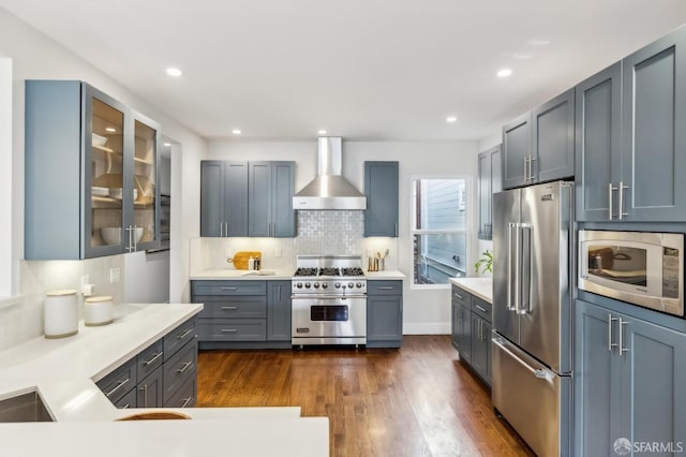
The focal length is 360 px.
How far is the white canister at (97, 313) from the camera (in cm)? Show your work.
Opposite edges: (98, 296), (98, 325)
Real span ≈ 19.4 cm
Span in pixels = 325 − 296 = 29 px
Depth = focal length × real span / span in pixels = 360 × 19.4 / 29 = 240.8 cm
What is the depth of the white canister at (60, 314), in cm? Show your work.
Opposite edges: (61, 289), (60, 337)
Real span ≈ 27.9 cm
Span in pixels = √((61 − 60)² + (337 − 289)²) = 48 px
Depth = focal length × real span / span in pixels = 360 × 27.9 / 48 = 209.2 cm
